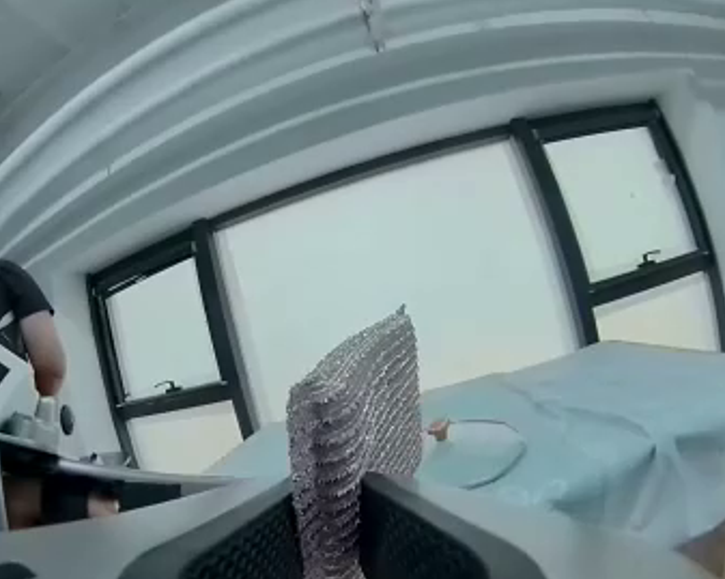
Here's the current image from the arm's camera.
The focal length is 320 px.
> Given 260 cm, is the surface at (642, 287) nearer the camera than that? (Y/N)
Y
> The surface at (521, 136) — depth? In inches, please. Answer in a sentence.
Measured from the camera, the surface at (521, 136) is 54.7 in away.
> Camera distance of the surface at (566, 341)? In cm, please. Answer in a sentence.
The distance from the camera to the surface at (566, 341) is 138.6 cm.
